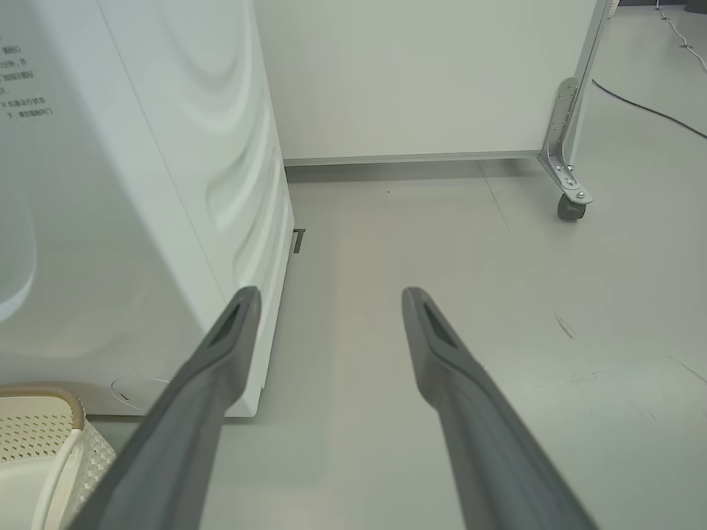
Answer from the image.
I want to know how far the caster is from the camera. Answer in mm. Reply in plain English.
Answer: The depth is 761 millimeters.
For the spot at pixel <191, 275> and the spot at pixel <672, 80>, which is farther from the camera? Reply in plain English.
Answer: Looks like the spot at pixel <672, 80>.
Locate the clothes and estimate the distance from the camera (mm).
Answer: I'd need a view that shows the clothes, and this one doesn't.
